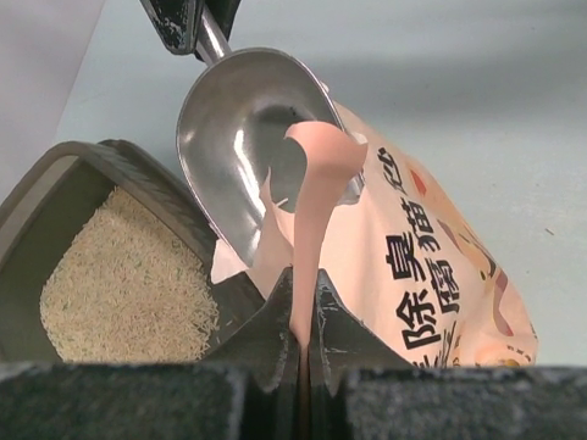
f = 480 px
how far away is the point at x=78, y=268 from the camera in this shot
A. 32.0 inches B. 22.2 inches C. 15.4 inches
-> B
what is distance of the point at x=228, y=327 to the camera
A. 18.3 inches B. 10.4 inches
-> A
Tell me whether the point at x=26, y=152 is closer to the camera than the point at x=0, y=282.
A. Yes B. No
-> B
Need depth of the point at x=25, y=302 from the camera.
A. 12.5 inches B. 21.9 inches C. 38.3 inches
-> B
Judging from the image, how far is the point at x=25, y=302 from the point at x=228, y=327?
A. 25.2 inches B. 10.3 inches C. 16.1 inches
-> B
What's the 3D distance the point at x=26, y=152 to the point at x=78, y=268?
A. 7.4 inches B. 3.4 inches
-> A
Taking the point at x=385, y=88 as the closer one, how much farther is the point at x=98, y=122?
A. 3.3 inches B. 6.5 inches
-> B
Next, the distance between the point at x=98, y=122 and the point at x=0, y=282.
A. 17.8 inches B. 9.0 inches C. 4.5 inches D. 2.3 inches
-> B
